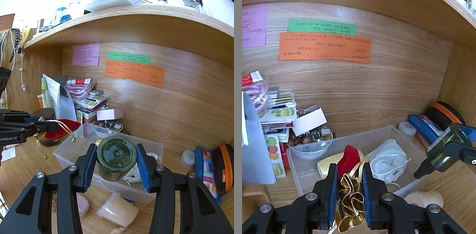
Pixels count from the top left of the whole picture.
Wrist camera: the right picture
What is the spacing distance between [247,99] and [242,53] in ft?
0.558

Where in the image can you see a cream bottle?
(326,165)

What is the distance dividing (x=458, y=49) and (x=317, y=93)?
48.3cm

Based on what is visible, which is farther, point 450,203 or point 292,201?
point 450,203

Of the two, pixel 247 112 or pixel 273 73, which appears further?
pixel 273 73

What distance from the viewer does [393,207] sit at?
66 millimetres

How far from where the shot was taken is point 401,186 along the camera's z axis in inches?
11.94

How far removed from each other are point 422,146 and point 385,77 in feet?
0.820

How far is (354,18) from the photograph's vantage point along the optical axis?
0.284 meters

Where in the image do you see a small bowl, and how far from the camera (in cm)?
[314,150], 28.9 cm

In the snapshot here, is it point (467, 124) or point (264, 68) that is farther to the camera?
point (467, 124)

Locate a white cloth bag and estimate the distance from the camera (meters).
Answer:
(387,162), 0.309 meters

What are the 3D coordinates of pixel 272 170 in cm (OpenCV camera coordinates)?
(-16.8, 10.1, 24.4)

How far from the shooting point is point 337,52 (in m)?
0.315

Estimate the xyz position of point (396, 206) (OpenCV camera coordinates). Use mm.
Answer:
(20, 46, 67)

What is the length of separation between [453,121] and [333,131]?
36.5 centimetres

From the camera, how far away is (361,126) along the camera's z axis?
0.447 m

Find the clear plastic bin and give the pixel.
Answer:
(402,140)

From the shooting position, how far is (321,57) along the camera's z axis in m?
0.306

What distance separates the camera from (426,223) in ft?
0.191

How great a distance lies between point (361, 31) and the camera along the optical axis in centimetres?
30.8
